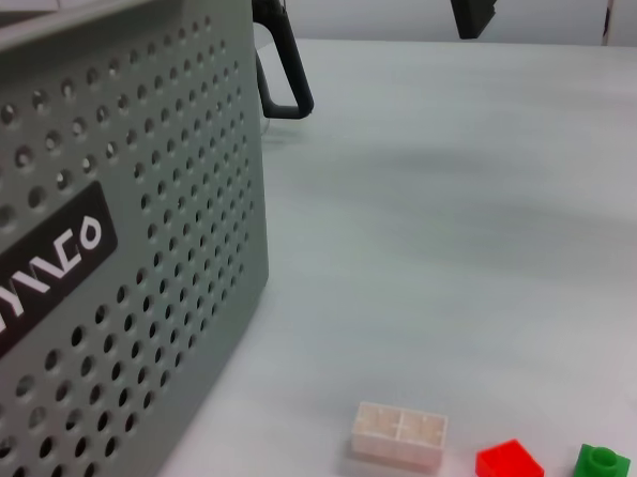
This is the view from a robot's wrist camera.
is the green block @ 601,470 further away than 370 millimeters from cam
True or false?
False.

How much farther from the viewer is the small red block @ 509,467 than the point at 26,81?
68 millimeters more distance.

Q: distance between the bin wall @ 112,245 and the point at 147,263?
That's roughly 20 millimeters.

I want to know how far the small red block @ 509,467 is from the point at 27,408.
Looks like 148 millimeters.

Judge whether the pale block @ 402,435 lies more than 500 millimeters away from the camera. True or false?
False.

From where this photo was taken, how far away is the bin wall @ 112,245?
It's about 184 millimeters away.

